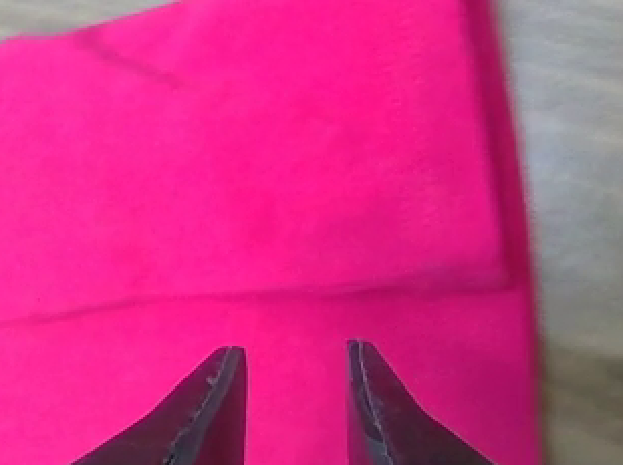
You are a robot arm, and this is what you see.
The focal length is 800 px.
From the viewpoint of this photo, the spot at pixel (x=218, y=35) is 221 mm away.
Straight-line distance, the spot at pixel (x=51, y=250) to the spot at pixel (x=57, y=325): 24 mm.
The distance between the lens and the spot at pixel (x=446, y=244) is 191 mm.
